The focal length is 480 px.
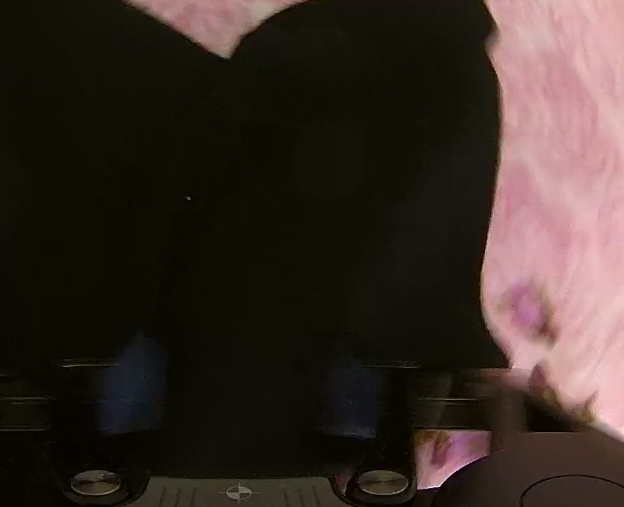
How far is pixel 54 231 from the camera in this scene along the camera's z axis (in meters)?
0.181

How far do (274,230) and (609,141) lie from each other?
0.314 m

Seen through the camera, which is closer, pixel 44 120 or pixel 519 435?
pixel 519 435

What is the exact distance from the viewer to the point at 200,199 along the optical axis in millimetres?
197

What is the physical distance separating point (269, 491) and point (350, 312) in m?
0.145

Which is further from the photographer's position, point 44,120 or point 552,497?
point 44,120

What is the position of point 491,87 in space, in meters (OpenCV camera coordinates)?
(0.121, -0.106, 0.292)

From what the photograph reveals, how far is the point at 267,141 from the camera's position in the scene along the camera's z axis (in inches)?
8.37

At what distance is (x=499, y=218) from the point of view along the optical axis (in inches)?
10.41

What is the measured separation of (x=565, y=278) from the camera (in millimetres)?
282

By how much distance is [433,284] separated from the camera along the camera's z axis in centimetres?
22.6

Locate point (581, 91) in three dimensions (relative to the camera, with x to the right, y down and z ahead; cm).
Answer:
(23.5, -13.1, 35.4)

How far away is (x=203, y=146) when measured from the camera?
20.3 centimetres

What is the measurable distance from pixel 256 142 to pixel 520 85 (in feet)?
0.743

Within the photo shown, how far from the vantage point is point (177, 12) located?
0.836 ft

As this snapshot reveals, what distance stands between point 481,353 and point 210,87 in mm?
191

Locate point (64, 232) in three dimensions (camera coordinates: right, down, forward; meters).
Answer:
(-0.101, -0.008, 0.182)

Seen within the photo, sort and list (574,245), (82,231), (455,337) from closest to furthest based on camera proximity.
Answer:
(82,231)
(455,337)
(574,245)

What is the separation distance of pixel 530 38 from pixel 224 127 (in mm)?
297

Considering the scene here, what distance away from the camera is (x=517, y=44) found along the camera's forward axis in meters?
0.344

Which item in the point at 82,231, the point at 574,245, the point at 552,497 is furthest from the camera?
the point at 574,245

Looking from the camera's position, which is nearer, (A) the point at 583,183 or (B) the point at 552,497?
(B) the point at 552,497

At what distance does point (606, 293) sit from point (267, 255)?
240 mm
